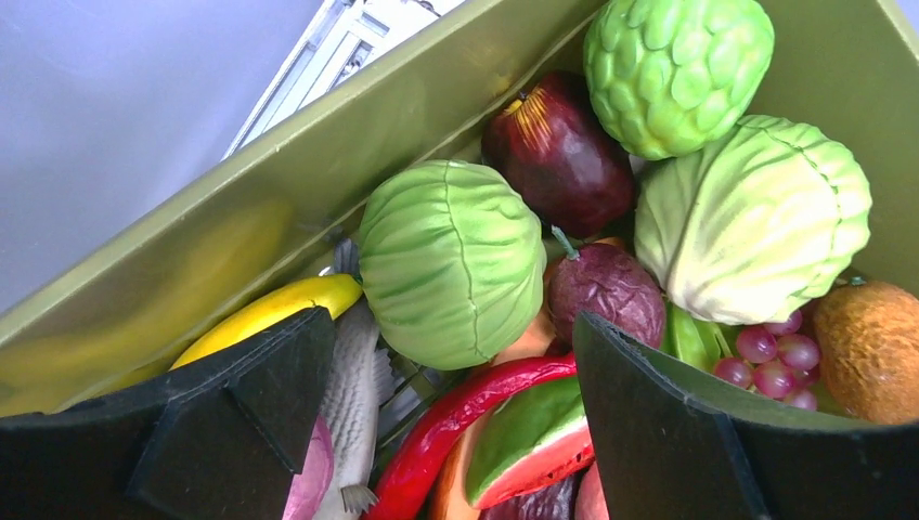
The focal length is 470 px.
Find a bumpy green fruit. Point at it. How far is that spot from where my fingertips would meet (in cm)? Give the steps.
Where the fingertips would meet: at (450, 317), depth: about 14.9 cm
Bumpy green fruit: at (677, 54), depth: about 17.1 cm
Forward = object depth - fingertip depth = 17.1 - 14.9 = 2.2 cm
Right of the fingertips: about 8.2 cm
Down from the fingertips: about -9.4 cm
Total distance = sqrt(forward^2 + right^2 + down^2) = sqrt(2.2^2 + 8.2^2 + (-9.4)^2) = 12.7 cm
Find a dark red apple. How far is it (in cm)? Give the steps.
Location: (559, 159)
Opposite edges: (518, 99), (612, 220)
Apparent size = sqrt((612 - 518)^2 + (220 - 99)^2) = 153 px
True size: about 7.7 cm
Depth = focal length * true size / apparent size = 470 * 7.7 / 153 = 23.7 cm
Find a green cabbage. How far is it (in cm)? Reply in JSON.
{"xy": [751, 217], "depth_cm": 18.8}
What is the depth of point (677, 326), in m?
0.273
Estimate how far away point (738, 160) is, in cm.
19.5
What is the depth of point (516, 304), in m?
0.199
